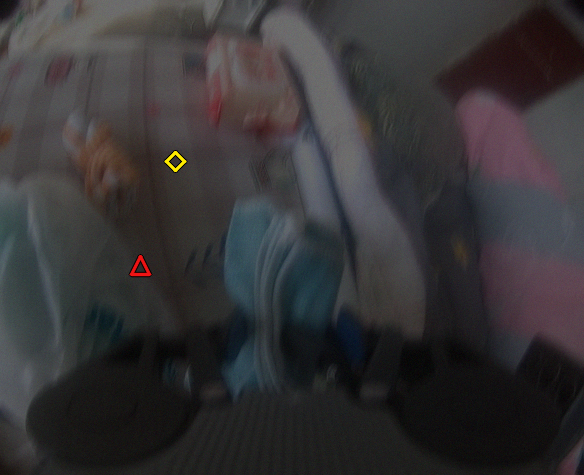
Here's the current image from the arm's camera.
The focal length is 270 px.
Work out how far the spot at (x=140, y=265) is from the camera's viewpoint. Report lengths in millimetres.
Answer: 207 millimetres.
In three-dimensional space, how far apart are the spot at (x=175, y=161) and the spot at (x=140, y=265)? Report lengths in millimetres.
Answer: 123 millimetres.
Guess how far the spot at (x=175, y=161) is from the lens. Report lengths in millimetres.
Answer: 264 millimetres.
